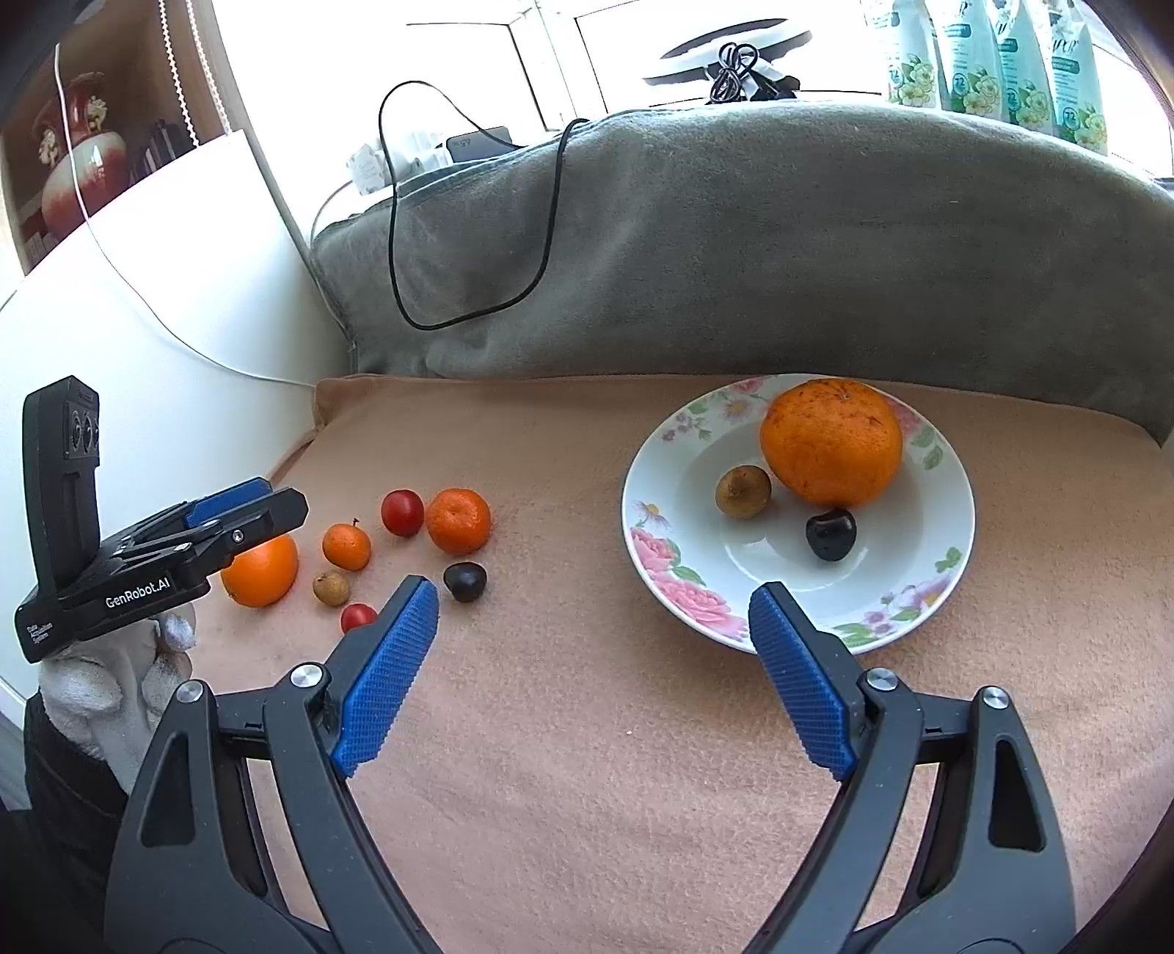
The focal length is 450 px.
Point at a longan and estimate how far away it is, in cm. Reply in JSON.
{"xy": [742, 490], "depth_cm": 21.3}
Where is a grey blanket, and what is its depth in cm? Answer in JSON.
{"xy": [734, 256], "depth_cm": 22.4}
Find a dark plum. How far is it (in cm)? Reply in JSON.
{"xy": [831, 534], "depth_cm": 18.4}
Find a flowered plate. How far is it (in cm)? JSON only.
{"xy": [661, 573], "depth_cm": 19.2}
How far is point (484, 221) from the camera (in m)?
0.277
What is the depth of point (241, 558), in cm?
26.2
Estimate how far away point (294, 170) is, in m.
0.356
